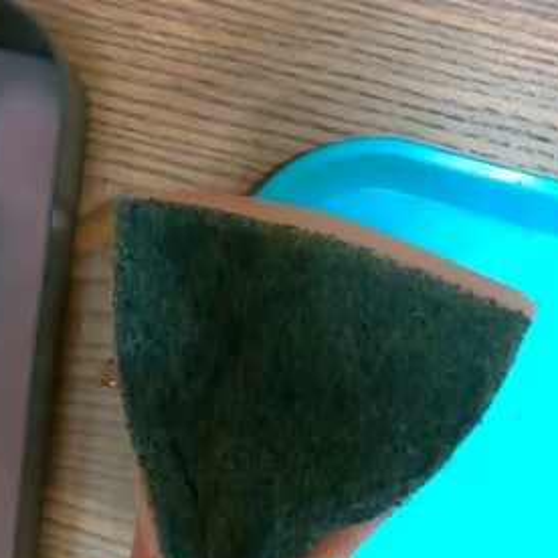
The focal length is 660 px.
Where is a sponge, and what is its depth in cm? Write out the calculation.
Position in the image: (318, 346)
Edge pixels: (124, 405), (486, 405)
Span in the image = 486 - 124 = 362 px
Physical span ≈ 5.3 cm
Depth = focal length · physical span / span in the image = 660 · 5.3 / 362 = 9.7 cm
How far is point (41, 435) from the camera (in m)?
0.253
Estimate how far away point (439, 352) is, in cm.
9.3
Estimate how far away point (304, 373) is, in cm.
9.0
